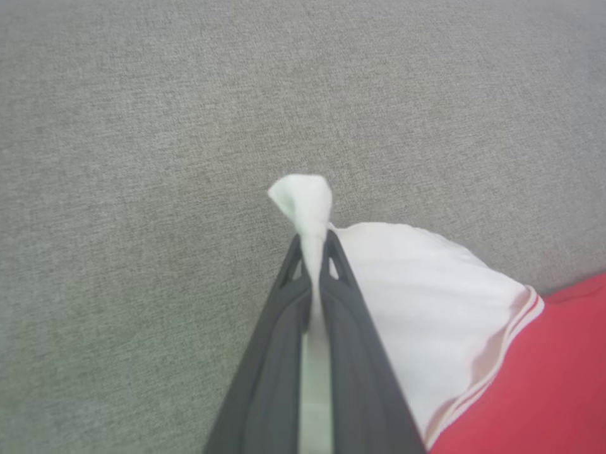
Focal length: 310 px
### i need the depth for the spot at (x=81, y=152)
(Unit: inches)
6.2 inches

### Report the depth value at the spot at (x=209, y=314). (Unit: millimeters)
150 millimeters

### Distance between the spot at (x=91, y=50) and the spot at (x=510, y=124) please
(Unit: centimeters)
27.6 centimeters

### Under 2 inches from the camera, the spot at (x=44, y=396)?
no

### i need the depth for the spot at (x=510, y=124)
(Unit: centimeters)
21.3 centimeters

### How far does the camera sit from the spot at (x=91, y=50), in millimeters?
176 millimeters

